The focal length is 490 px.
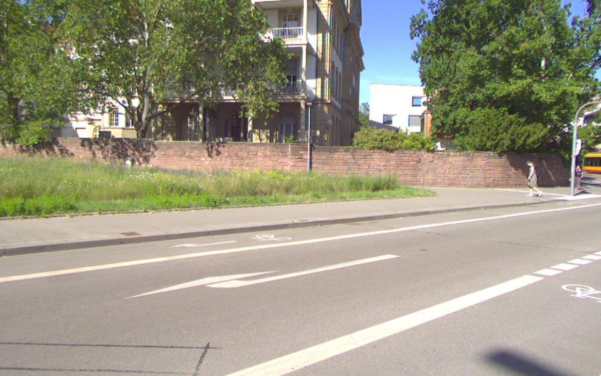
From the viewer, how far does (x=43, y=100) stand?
32412 mm

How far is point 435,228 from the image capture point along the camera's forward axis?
1247 centimetres

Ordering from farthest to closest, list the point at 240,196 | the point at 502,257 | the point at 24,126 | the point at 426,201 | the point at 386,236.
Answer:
the point at 24,126 > the point at 426,201 > the point at 240,196 > the point at 386,236 > the point at 502,257

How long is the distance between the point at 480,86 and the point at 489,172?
602cm

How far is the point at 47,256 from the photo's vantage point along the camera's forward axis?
25.3 feet

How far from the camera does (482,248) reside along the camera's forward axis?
9.50 meters

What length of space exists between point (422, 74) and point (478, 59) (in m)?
7.92

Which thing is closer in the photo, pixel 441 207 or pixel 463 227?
pixel 463 227

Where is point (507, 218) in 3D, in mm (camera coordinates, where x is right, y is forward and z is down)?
(6138, 15281, 869)

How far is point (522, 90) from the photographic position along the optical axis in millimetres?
31593

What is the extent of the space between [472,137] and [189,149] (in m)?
18.4

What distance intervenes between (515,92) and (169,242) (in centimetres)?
2792

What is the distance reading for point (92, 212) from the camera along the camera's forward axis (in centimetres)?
1151

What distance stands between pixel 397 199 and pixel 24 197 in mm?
13054

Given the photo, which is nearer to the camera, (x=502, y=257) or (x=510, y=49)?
(x=502, y=257)

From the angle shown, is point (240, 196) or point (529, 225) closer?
point (529, 225)

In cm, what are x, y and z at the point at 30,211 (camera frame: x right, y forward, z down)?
(-611, 1067, 51)

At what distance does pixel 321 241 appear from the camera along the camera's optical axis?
391 inches

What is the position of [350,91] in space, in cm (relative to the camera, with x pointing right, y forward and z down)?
(552, 5508, -1036)

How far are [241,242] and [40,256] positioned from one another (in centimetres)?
360

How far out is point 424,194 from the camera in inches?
862

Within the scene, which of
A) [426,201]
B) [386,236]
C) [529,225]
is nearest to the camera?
[386,236]

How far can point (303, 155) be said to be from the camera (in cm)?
3014
